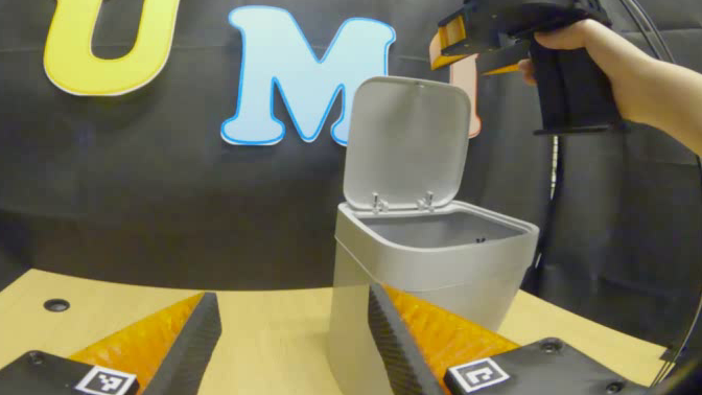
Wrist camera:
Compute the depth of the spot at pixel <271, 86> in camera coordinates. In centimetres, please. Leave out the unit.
68
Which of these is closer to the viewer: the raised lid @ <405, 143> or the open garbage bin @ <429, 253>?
open garbage bin
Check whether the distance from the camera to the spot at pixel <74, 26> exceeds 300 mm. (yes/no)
Yes
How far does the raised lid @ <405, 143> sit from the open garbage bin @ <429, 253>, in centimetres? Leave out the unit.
27
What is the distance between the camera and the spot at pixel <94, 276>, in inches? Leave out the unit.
25
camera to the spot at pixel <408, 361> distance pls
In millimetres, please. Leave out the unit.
94
